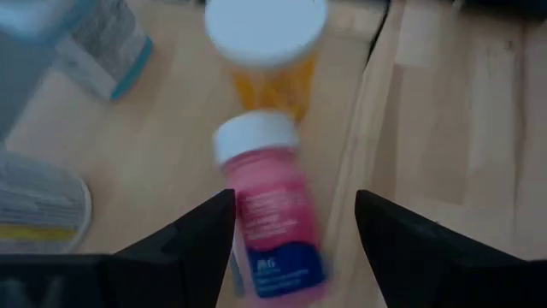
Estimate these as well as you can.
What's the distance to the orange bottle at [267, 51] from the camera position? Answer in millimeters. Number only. 93
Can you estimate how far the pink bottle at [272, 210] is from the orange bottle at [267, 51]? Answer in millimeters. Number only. 56
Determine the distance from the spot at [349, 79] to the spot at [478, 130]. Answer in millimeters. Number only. 225
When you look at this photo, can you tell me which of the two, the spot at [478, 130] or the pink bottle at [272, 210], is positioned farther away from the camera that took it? spot at [478, 130]
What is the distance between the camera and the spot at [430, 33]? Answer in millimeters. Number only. 342
